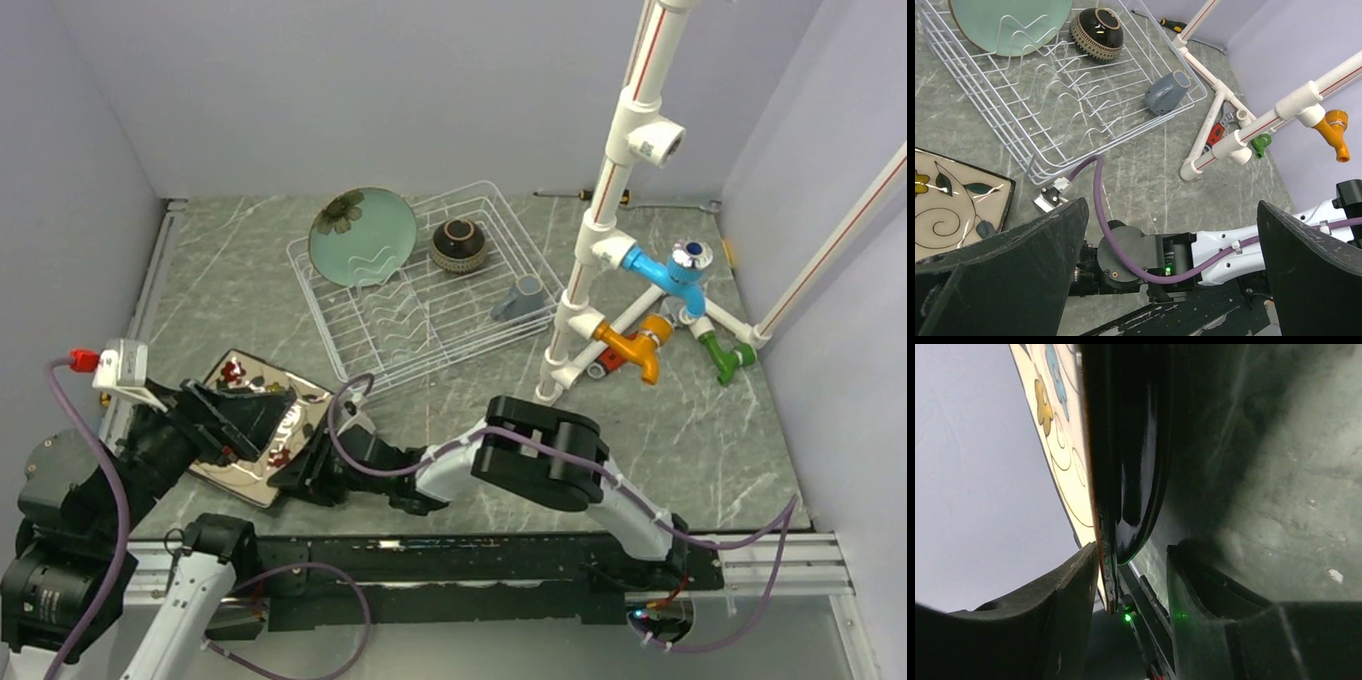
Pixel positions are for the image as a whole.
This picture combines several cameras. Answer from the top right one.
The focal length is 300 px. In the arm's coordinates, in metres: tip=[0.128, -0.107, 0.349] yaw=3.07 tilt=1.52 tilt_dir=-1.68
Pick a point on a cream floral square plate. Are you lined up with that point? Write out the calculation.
Cream floral square plate: at (938, 204)
Going straight down, the gripper lands at: (1010, 308)
Offset right in the image ≈ -0.114 m
Offset up in the image ≈ 0.092 m
Image right, in the arm's axes = (cos(yaw), sin(yaw)) = (cos(3.07), sin(3.07)) = (-0.997, 0.072)
Image up, in the arm's axes = (-sin(yaw), cos(yaw)) = (-0.072, -0.997)
Move = offset right × image right + offset up × image up = -0.114 × (-0.997, 0.072) + 0.092 × (-0.072, -0.997) = (0.107, -0.100) m
New position = tip + move = (0.128, -0.107) + (0.107, -0.100) = (0.235, -0.207) m
Length of the move = √(0.107² + (-0.100)²) = 0.146 m
Lined up (within 0.02 m)? 0.146 ≥ 0.02, so no
